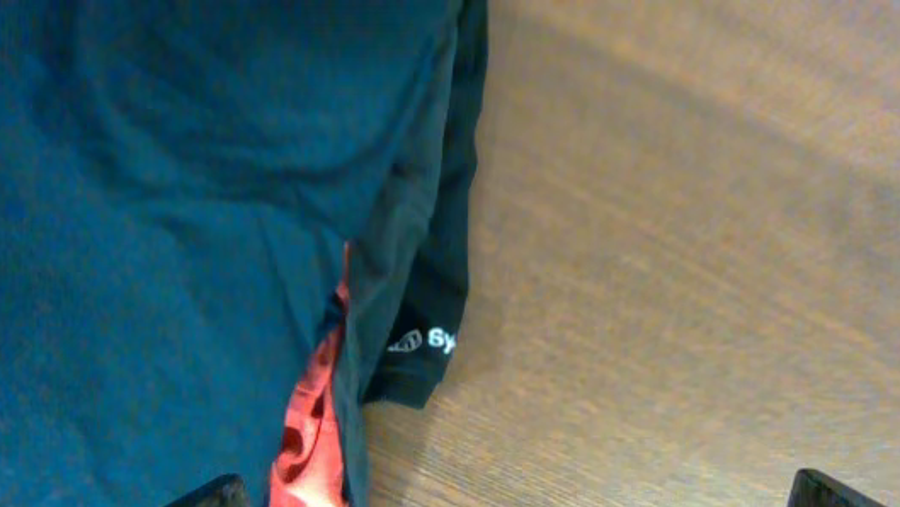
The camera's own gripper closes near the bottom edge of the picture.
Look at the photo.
<question>Figure out the distance from the fingertips to the dark navy garment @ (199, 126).</question>
<answer>21.9 centimetres</answer>
